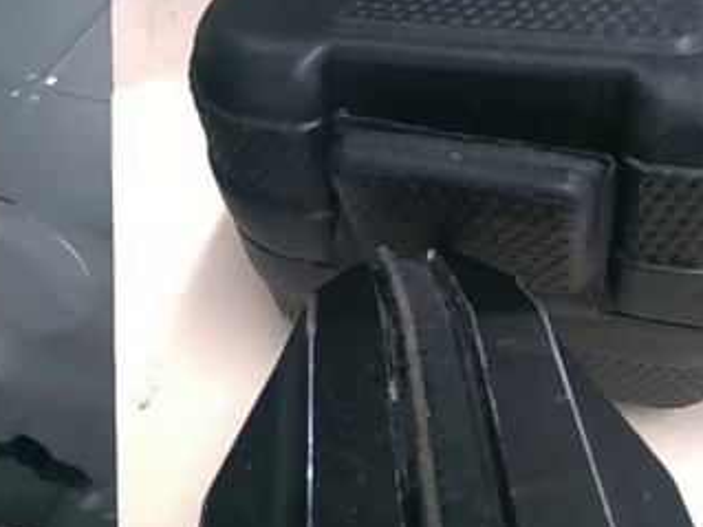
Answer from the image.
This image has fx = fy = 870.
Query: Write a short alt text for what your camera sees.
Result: A dark gripper reaches toward the front of a black plastic case resting on a pale surface.
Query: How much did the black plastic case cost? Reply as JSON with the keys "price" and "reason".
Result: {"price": null, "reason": "I can't tell what the case cost from a photo, and no price is visible."}
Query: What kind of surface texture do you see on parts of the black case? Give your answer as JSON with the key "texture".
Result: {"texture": "a raised, bumpy pattern of small repeated shapes"}
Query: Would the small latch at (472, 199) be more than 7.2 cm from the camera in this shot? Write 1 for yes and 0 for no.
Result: 1
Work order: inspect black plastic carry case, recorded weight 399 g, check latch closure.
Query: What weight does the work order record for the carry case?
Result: The work order records a weight of 399 g.
